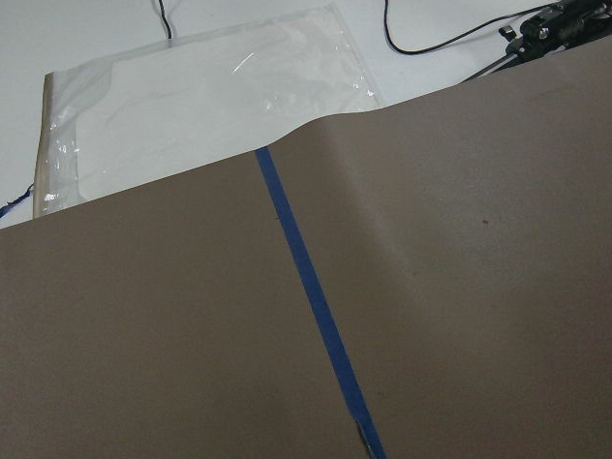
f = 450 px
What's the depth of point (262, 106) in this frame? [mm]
Roughly 506 mm

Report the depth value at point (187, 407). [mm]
Roughly 257 mm

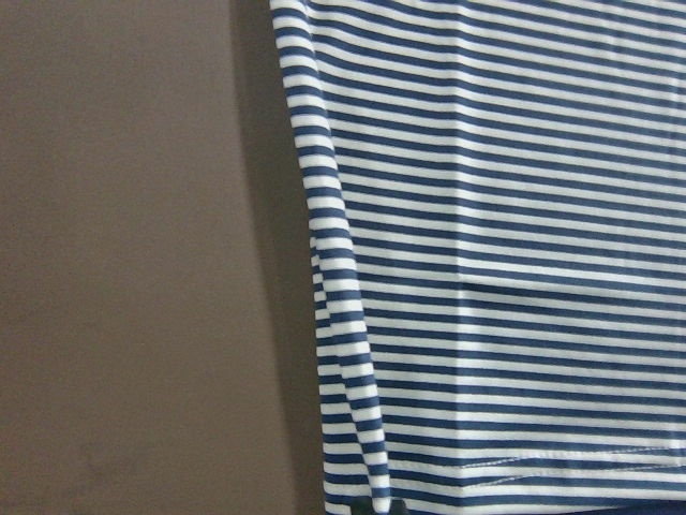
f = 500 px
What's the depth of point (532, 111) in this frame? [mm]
Roughly 195 mm

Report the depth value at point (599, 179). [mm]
Roughly 198 mm

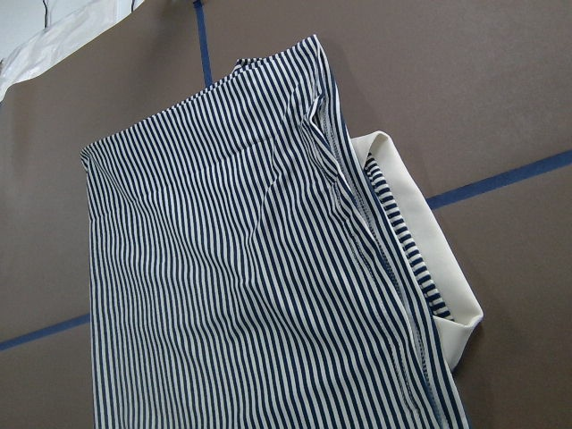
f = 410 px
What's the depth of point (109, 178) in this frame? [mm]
Roughly 476 mm

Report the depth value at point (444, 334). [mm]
Roughly 271 mm

